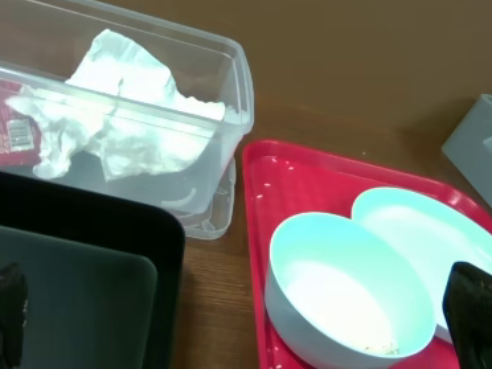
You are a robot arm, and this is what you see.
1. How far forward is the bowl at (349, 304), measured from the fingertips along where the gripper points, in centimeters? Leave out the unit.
16.5
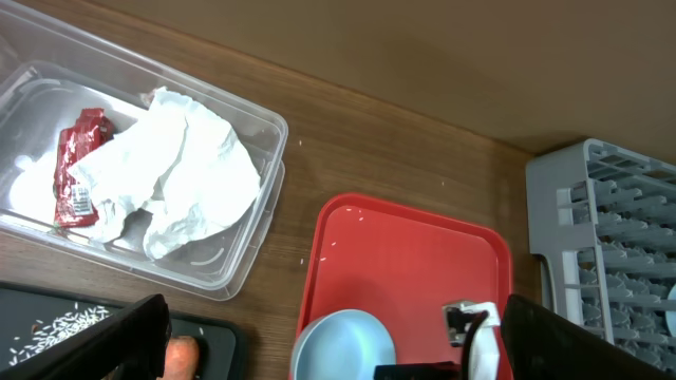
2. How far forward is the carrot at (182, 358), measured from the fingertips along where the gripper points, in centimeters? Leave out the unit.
15.2
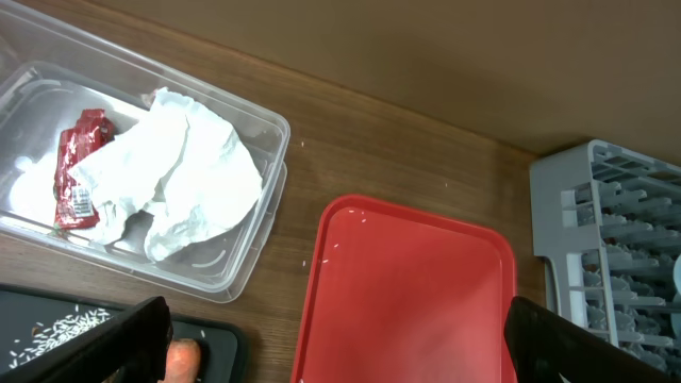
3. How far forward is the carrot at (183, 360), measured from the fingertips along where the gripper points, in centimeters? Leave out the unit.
15.2
